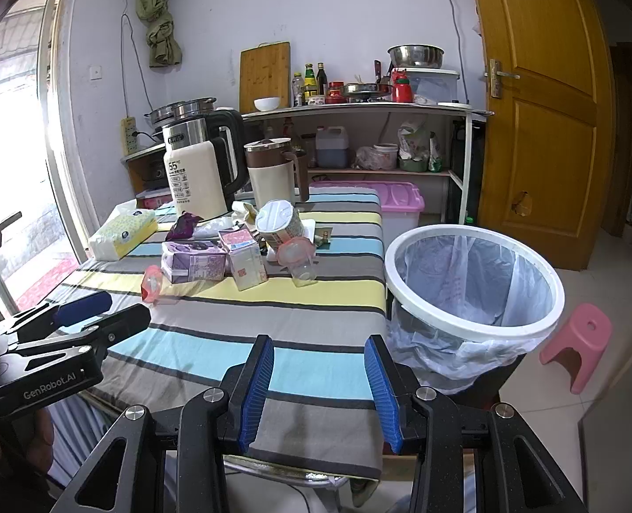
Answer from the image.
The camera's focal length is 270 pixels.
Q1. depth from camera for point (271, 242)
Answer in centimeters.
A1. 31.5 centimeters.

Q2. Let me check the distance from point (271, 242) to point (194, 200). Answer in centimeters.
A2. 29.0 centimeters.

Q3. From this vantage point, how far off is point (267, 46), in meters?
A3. 1.189 meters.

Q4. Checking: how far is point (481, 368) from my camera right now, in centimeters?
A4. 20.6 centimeters.

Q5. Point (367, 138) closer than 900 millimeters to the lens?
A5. No.

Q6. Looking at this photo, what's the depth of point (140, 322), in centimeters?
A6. 15.0 centimeters.

